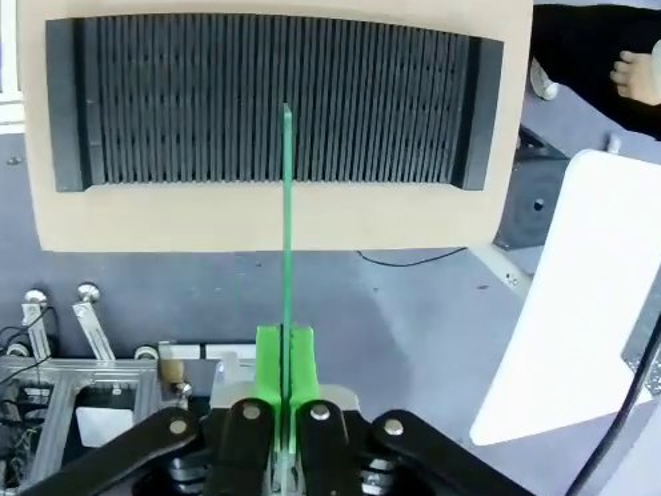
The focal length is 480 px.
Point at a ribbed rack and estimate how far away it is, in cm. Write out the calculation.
Position in the image: (185, 94)
Edges: (273, 14), (273, 181)
Apparent size = 181 - 14 = 167 px
True size ≈ 17.8 cm
Depth = focal length × true size / apparent size = 480 × 17.8 / 167 = 51.2 cm
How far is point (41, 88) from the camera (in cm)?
45.7
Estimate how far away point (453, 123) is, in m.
0.518
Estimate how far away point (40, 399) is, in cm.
141.9
